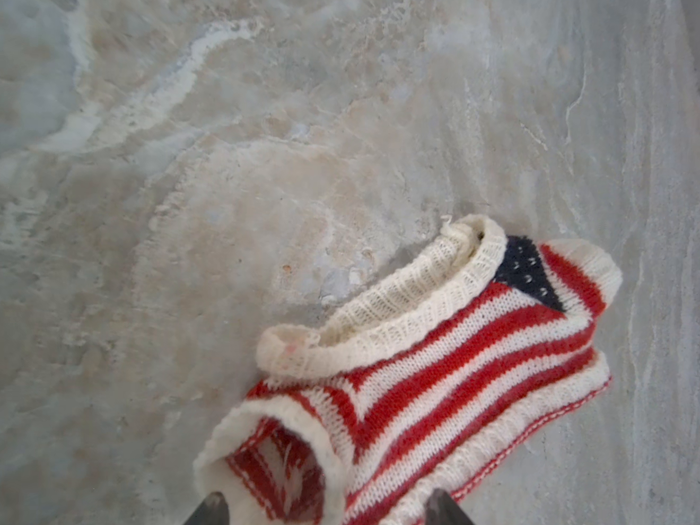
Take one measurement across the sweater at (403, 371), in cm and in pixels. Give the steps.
Physical size: about 9.1 cm
Edge pixels: (343, 306), (493, 470)
Apparent size = sqrt((493 - 343)^2 + (470 - 306)^2) = 222 px
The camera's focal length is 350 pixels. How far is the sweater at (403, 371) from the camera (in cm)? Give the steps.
Depth = focal length * physical size / apparent size = 350 * 9.1 / 222 = 14.3 cm
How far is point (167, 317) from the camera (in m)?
0.118
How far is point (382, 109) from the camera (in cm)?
16.6
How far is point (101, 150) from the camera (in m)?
0.114
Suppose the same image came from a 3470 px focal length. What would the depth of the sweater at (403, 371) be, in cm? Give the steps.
Depth = focal length * physical size / apparent size = 3470 * 9.1 / 222 = 142.2 cm
